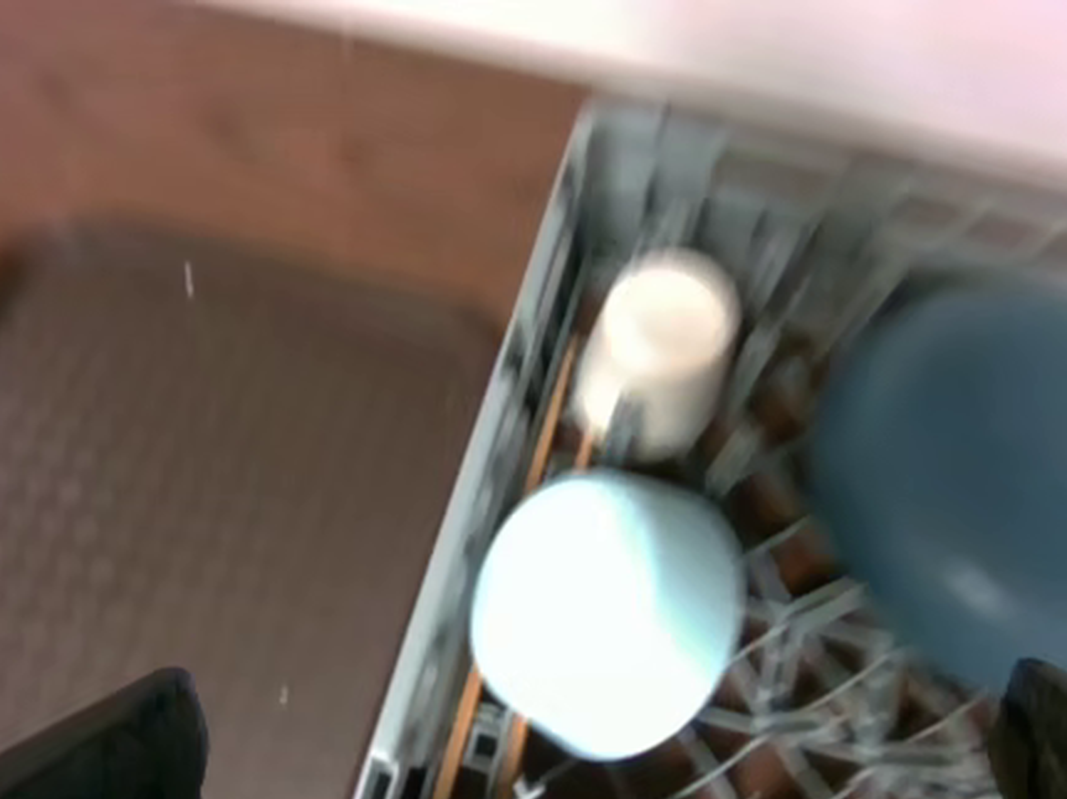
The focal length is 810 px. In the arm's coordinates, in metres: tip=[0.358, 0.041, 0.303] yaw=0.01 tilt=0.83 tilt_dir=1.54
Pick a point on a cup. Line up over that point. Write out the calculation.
Cup: at (610, 585)
Spot straight below the gripper: (558, 770)
Error right in the image ~ 0.017 m
Error up in the image ~ 0.063 m
Image right, in the arm's axes = (cos(yaw), sin(yaw)) = (cos(0.01), sin(0.01)) = (1.000, 0.010)
Image up, in the arm's axes = (-sin(yaw), cos(yaw)) = (-0.010, 1.000)
Move = error right * image right + error up * image up = 0.017 * (1.000, 0.010) + 0.063 * (-0.010, 1.000) = (0.016, 0.063) m
Target = tip + move = (0.358, 0.041) + (0.016, 0.063) = (0.374, 0.104) m
Distance to move = sqrt(0.016**2 + 0.063**2) = 0.065 m
Lined up before the move (within 0.02 m)? 0.065 >= 0.02, so no
